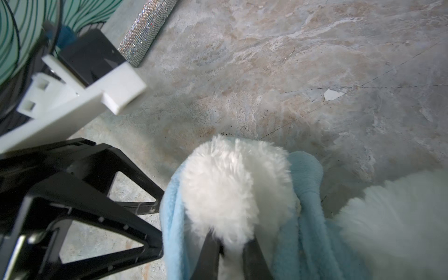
camera-to-point at (339,122) distance (cm): 17.9
line length the point at (200,74) to the point at (339,122) (cm): 21.1
the point at (222,233) vs the point at (232,80) closest: point at (222,233)
the point at (379,61) z distance from camera (cm): 18.6
the point at (379,61) to the point at (197,193) straight line (cm): 24.5
the point at (200,74) camera range (cm): 26.3
the point at (268,77) z distance from camera (cm): 22.4
